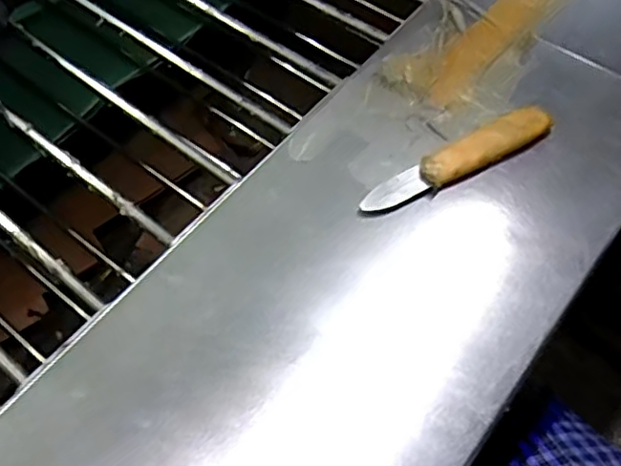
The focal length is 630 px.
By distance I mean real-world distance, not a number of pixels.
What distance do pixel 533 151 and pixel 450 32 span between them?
133 mm

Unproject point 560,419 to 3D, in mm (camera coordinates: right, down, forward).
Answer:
(220, 165, 553)

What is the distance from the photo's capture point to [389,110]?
0.498 metres

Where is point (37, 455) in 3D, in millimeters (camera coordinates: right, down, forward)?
(-161, 131, 369)

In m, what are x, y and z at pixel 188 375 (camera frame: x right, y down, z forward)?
(-0.076, 0.089, 0.389)

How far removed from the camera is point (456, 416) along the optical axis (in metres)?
0.371

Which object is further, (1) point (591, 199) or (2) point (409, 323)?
(1) point (591, 199)

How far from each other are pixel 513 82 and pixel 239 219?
0.250 metres

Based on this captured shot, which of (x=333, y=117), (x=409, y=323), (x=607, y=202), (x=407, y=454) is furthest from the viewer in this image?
(x=333, y=117)

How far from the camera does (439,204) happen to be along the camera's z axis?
1.486 ft

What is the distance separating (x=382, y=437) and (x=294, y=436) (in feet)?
0.169

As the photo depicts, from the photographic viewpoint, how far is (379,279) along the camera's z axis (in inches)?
16.42

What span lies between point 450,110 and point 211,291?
236 mm

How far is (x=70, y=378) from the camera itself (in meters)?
0.389

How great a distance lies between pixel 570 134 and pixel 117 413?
0.379 m

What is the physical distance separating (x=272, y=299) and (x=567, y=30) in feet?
1.133

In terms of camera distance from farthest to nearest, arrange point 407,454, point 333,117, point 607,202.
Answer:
point 333,117, point 607,202, point 407,454

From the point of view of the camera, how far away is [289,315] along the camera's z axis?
409 millimetres

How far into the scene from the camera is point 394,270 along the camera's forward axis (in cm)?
42.2

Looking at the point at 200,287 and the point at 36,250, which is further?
the point at 36,250

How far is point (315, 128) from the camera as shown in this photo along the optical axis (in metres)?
0.488

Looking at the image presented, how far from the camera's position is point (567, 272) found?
417mm
